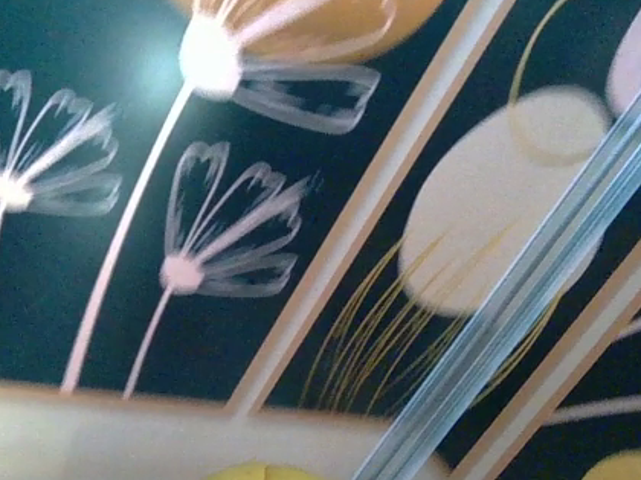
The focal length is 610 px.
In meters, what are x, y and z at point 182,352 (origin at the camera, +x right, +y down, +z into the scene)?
(-0.123, 0.101, 0.524)

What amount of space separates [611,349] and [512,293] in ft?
0.37

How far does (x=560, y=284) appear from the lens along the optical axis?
0.69m

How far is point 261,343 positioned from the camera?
1.864 ft

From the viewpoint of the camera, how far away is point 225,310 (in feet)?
1.72

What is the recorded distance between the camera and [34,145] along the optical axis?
37.4cm

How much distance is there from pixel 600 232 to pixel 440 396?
0.834ft

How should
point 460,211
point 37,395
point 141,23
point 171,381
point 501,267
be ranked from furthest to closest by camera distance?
point 501,267
point 460,211
point 171,381
point 37,395
point 141,23

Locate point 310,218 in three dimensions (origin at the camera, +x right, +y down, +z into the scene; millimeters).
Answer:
(-9, -18, 519)

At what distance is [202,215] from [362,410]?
0.35 meters

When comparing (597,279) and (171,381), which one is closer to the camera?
(171,381)

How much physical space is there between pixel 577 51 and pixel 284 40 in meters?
0.29

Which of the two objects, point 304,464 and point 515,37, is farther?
point 304,464

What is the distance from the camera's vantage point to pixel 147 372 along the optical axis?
51.6 cm

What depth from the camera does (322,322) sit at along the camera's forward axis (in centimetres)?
59.4

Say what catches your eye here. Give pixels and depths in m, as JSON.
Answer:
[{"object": "patterned back wall", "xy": [75, 90], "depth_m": 0.371}]

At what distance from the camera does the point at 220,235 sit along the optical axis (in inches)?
19.00

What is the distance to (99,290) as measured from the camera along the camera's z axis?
0.45m
